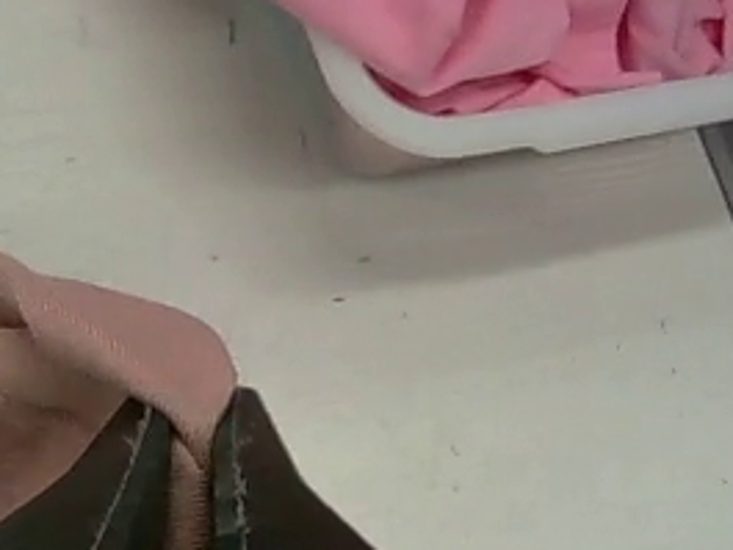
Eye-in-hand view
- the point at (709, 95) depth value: 385 mm
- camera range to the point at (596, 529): 432 mm
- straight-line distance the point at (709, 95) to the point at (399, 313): 140 mm
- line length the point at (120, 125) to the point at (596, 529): 247 mm
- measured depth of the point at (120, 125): 433 mm
